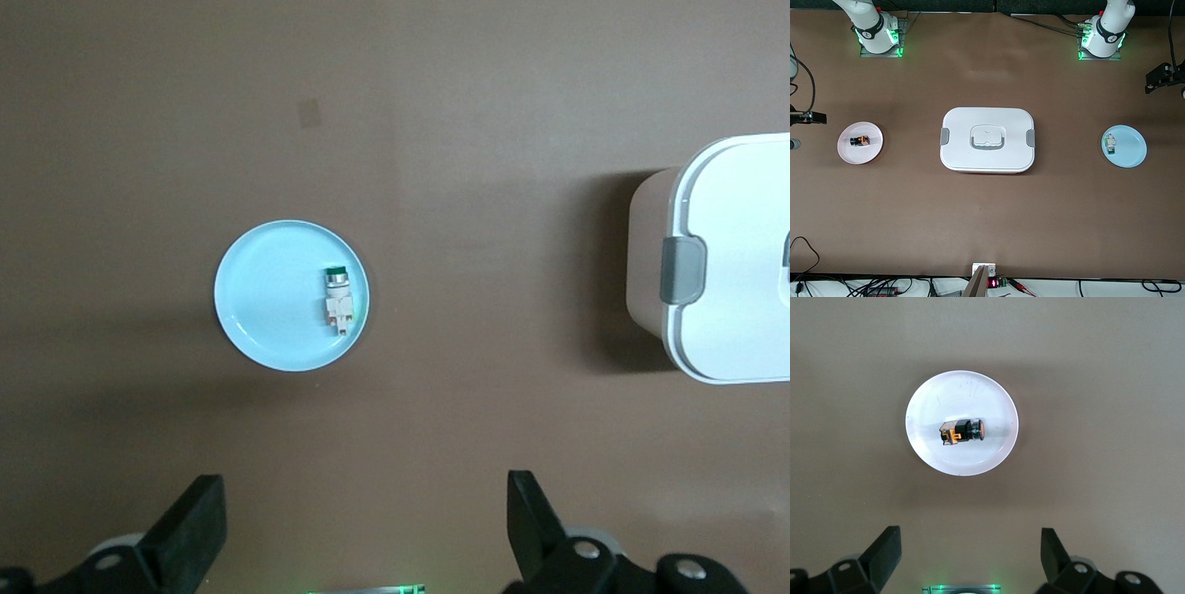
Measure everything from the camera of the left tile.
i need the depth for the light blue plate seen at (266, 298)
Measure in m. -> 0.587 m
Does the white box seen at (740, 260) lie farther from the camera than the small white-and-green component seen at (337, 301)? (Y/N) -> N
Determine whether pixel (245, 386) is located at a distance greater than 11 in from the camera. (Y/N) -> Y
